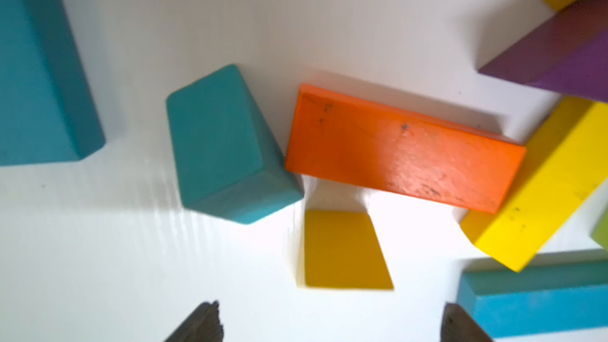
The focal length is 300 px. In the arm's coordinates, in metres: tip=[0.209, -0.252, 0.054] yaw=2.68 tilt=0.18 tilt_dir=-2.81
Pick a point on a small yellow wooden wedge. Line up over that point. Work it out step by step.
Small yellow wooden wedge: pixel (343, 249)
Where the gripper would land: (319, 237)
Offset right in the image ≈ 0.007 m
Offset up in the image ≈ 0.010 m (measured parallel to the ground, though from here the point appears below the landing spot)
Image right, in the arm's axes = (cos(yaw), sin(yaw)) = (cos(2.68), sin(2.68)) = (-0.895, 0.445)
Image up, in the arm's axes = (-sin(yaw), cos(yaw)) = (-0.445, -0.895)
Move = offset right × image right + offset up × image up = 0.007 × (-0.895, 0.445) + 0.010 × (-0.445, -0.895) = (-0.011, -0.006) m
New position = tip + move = (0.209, -0.252) + (-0.011, -0.006) = (0.198, -0.258) m
Length of the move = √((-0.011)² + (-0.006)²) = 0.013 m
Lined up before moving (within 0.02 m)? 0.013 < 0.02, so yes
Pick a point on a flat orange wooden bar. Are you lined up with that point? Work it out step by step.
Flat orange wooden bar: pixel (404, 149)
Where the gripper would land: (319, 237)
Offset right in the image ≈ 0.030 m
Offset up in the image ≈ 0.044 m
Image right, in the arm's axes = (cos(yaw), sin(yaw)) = (cos(2.68), sin(2.68)) = (-0.895, 0.445)
Image up, in the arm's axes = (-sin(yaw), cos(yaw)) = (-0.445, -0.895)
Move = offset right × image right + offset up × image up = 0.030 × (-0.895, 0.445) + 0.044 × (-0.445, -0.895) = (-0.046, -0.026) m
New position = tip + move = (0.209, -0.252) + (-0.046, -0.026) = (0.163, -0.278) m
Length of the move = √((-0.046)² + (-0.026)²) = 0.053 m
Lined up (within 0.02 m)? 0.053 ≥ 0.02, so no
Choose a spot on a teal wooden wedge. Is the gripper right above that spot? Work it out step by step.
Teal wooden wedge: pixel (225, 144)
Where the gripper would land: (319, 237)
Offset right in the image ≈ -0.032 m
Offset up in the image ≈ 0.050 m
Image right, in the arm's axes = (cos(yaw), sin(yaw)) = (cos(2.68), sin(2.68)) = (-0.895, 0.445)
Image up, in the arm's axes = (-sin(yaw), cos(yaw)) = (-0.445, -0.895)
Move = offset right × image right + offset up × image up = -0.032 × (-0.895, 0.445) + 0.050 × (-0.445, -0.895) = (0.006, -0.059) m
New position = tip + move = (0.209, -0.252) + (0.006, -0.059) = (0.215, -0.311) m
Length of the move = √(0.006² + (-0.059)²) = 0.059 m
Lined up (within 0.02 m)? 0.059 ≥ 0.02, so no
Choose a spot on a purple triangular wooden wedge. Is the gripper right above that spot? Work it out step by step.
Purple triangular wooden wedge: pixel (605, 39)
Where the gripper would land: (319, 237)
Offset right in the image ≈ 0.082 m
Offset up in the image ≈ 0.079 m
Image right, in the arm's axes = (cos(yaw), sin(yaw)) = (cos(2.68), sin(2.68)) = (-0.895, 0.445)
Image up, in the arm's axes = (-sin(yaw), cos(yaw)) = (-0.445, -0.895)
Move = offset right × image right + offset up × image up = 0.082 × (-0.895, 0.445) + 0.079 × (-0.445, -0.895) = (-0.109, -0.034) m
New position = tip + move = (0.209, -0.252) + (-0.109, -0.034) = (0.100, -0.286) m
Length of the move = √((-0.109)² + (-0.034)²) = 0.114 m
Lined up (within 0.02 m)? 0.114 ≥ 0.02, so no
